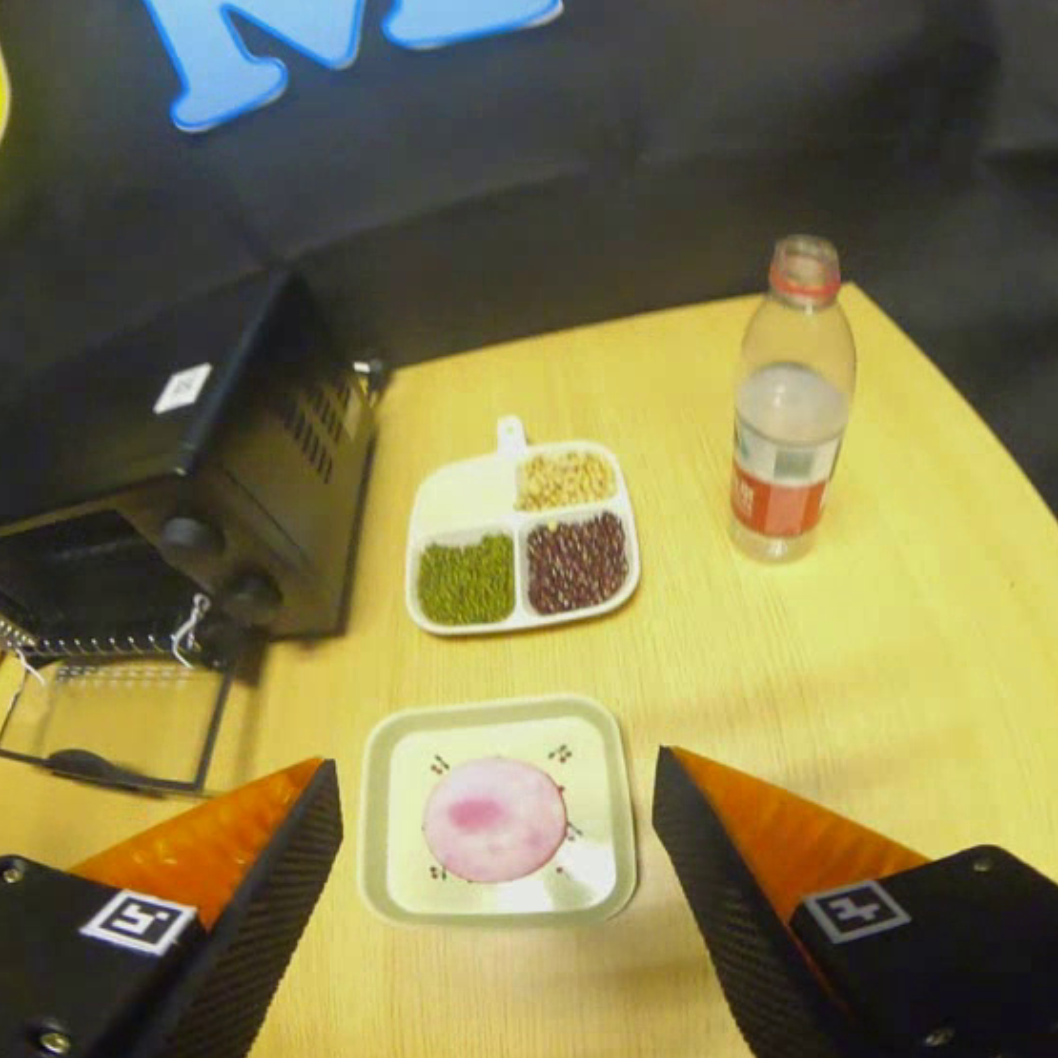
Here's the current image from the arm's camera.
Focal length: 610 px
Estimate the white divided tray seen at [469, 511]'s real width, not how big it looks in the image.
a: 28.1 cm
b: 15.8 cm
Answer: b: 15.8 cm
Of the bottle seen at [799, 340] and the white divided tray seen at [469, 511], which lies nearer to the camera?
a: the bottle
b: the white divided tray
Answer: a: the bottle
